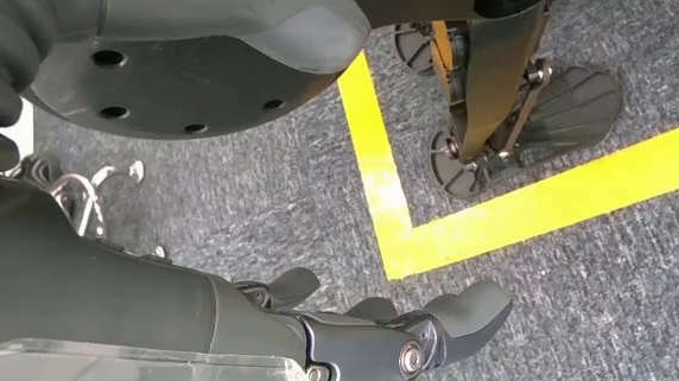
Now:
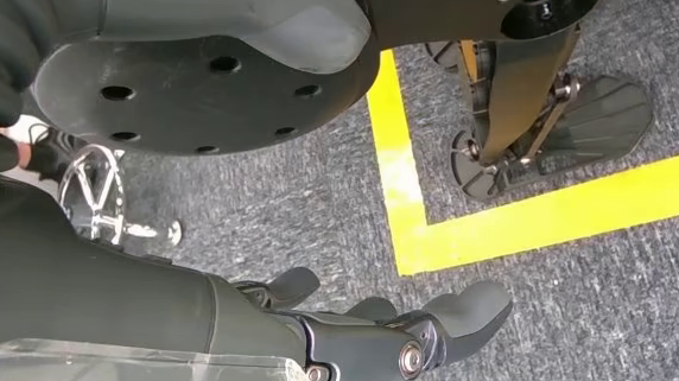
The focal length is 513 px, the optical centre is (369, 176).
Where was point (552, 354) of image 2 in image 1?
[545, 344]
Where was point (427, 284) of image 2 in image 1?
[417, 286]
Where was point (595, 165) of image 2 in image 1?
[571, 154]
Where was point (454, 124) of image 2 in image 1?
[431, 125]
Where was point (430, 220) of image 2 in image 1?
[415, 222]
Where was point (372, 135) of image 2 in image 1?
[351, 144]
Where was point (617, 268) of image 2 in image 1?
[602, 253]
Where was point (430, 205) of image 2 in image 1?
[414, 208]
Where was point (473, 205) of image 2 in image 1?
[456, 204]
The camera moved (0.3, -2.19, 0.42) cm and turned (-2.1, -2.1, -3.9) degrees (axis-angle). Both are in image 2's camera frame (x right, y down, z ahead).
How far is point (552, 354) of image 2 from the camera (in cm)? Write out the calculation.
In image 1: (545, 344)
Lens distortion: small
Without the rotation = (545, 344) rotated by (2.1, 2.1, 3.9) degrees = (553, 338)
Disparity in y = 338 - 354 = -16 px
Pixels from centre = 338 - 176 = 162 px
Depth = (focal length · move down - pixels from centre · move ahead) / disparity = (513 · (-2.19) - 162 · 0.42) / (-16) = (-1123.47 - 68.04) / (-16) = -1191.51 / (-16) = 74.5 cm
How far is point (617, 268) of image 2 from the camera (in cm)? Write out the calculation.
In image 1: (602, 253)
Lens distortion: small
Without the rotation = (602, 253) rotated by (2.1, 2.1, 3.9) degrees = (618, 252)
Disparity in y = 252 - 268 = -16 px
Pixels from centre = 252 - 176 = 76 px
Depth = (focal length · move down - pixels from centre · move ahead) / disparity = (513 · (-2.19) - 76 · 0.42) / (-16) = (-1123.47 - 31.92) / (-16) = -1155.39 / (-16) = 72.2 cm
